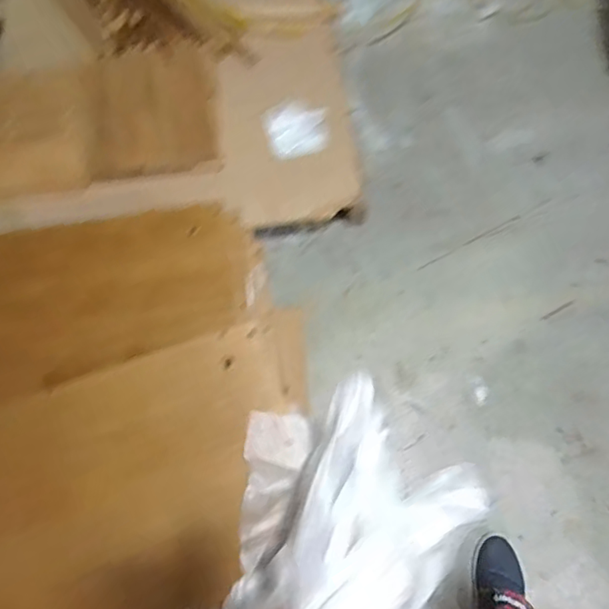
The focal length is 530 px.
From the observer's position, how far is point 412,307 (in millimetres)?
1222

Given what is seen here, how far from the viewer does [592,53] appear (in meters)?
1.402

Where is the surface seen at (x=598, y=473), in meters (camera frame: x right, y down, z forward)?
(0.610, 0.351, 1.106)

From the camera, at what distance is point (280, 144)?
1.234 metres

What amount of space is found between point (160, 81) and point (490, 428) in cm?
106.8

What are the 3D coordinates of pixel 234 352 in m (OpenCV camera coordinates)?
(-0.110, 0.075, 0.831)

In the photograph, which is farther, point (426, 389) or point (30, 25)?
point (30, 25)

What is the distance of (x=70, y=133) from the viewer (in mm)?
1171

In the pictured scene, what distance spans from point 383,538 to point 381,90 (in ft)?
3.800

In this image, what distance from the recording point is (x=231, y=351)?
830mm

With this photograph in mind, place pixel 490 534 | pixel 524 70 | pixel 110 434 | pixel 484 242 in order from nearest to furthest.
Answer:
pixel 110 434, pixel 490 534, pixel 484 242, pixel 524 70

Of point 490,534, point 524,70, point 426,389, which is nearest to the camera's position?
point 490,534

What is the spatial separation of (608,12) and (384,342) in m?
1.251

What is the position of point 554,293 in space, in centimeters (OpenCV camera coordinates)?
(57.7, -2.5, 123.0)

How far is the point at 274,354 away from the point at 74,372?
391 mm

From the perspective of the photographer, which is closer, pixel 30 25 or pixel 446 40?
pixel 30 25

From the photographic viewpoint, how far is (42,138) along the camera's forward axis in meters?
1.174

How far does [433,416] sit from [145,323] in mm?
639

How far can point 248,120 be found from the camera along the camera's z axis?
1241 mm

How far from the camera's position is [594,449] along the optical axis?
1120 millimetres

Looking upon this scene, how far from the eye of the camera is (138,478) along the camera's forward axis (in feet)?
2.425

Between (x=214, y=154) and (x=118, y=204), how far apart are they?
24.1 centimetres
